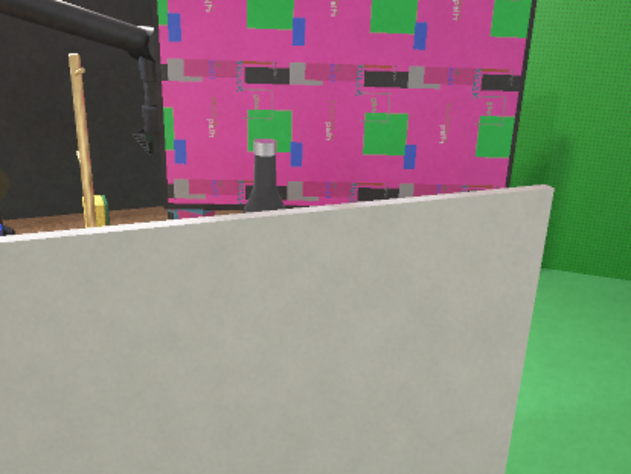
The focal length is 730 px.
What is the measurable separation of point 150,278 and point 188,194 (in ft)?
1.552

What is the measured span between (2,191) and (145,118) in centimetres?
38.4

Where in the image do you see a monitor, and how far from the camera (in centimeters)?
(336,86), 124.5 centimeters

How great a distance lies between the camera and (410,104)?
49.62 inches

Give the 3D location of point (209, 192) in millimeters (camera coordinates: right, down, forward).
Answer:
(-185, -76, 1295)

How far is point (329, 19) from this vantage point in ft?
3.971

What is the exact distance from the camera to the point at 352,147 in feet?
4.198

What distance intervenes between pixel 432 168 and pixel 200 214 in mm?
477

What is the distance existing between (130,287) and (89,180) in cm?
36.2

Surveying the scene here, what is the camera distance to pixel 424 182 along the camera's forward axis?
1.306 meters

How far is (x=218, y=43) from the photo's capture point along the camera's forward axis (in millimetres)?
1215

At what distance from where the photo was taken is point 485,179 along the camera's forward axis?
1309mm

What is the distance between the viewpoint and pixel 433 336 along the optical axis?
1.039m

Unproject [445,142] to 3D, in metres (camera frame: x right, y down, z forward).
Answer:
(0.227, -0.162, 1.284)

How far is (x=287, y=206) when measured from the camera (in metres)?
1.310
